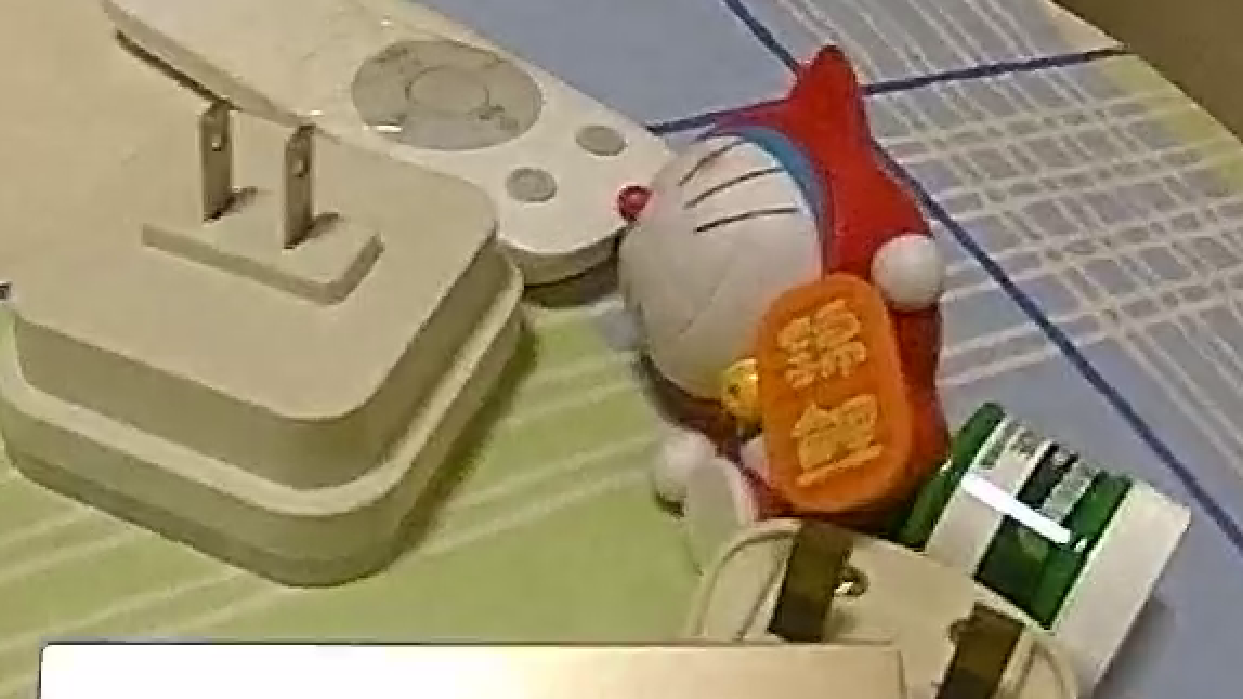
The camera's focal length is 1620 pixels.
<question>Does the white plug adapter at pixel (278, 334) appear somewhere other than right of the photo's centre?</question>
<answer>yes</answer>
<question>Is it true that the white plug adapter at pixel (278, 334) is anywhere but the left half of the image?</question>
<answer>no</answer>
